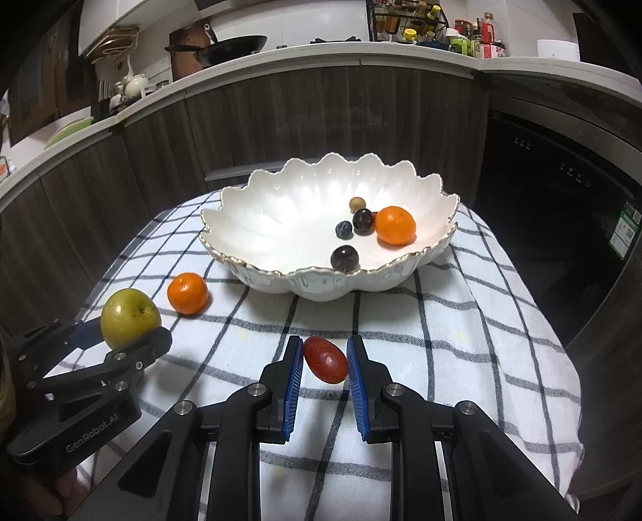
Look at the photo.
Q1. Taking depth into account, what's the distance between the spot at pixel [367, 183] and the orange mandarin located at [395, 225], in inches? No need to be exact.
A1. Around 5 in

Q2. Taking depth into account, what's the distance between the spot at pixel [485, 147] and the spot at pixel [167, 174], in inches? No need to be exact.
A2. Around 45 in

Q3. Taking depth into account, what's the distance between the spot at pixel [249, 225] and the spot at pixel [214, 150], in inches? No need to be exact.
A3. Around 25 in

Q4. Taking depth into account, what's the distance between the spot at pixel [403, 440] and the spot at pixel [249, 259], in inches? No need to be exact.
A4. Around 10 in

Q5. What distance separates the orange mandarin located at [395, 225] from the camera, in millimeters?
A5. Around 249 mm

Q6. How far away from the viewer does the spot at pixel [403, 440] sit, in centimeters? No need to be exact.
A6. Around 5 cm

